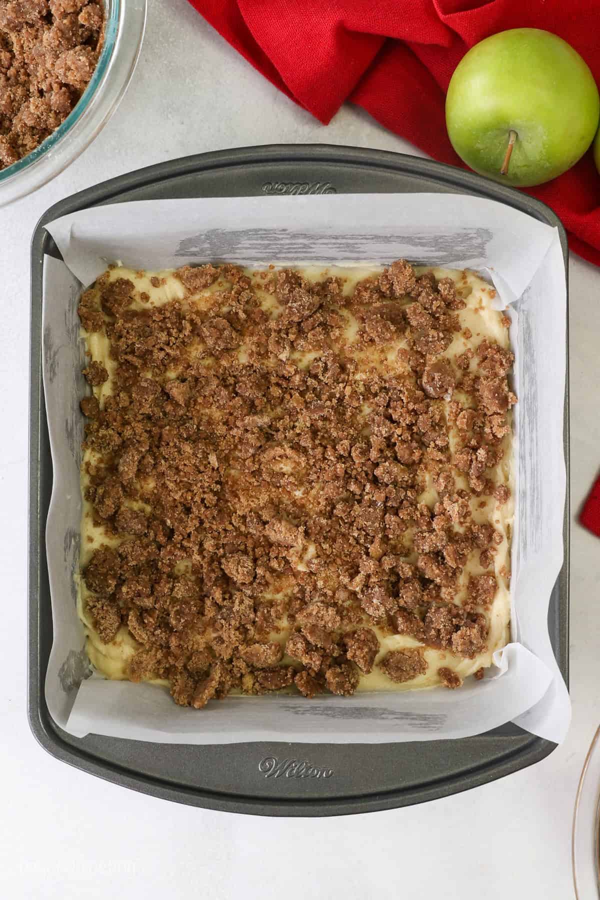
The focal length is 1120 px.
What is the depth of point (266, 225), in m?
0.500
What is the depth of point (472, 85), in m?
0.488
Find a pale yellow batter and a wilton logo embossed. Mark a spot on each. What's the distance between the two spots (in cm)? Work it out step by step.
Pale yellow batter: at (366, 358), depth ≈ 52.4 cm
Wilton logo embossed: at (298, 187), depth ≈ 48.8 cm
Difference in the image plane ≈ 7.9 cm
Depth difference = 52.4 - 48.8 = 3.6 cm
Total distance = √(difference in the image plane² + depth difference²) = √(7.9² + 3.6²) = 8.7 cm
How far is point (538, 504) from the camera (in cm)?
49.9
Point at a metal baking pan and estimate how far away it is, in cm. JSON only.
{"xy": [267, 761], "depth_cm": 47.8}
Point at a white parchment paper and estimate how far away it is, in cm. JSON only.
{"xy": [326, 243], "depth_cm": 51.0}
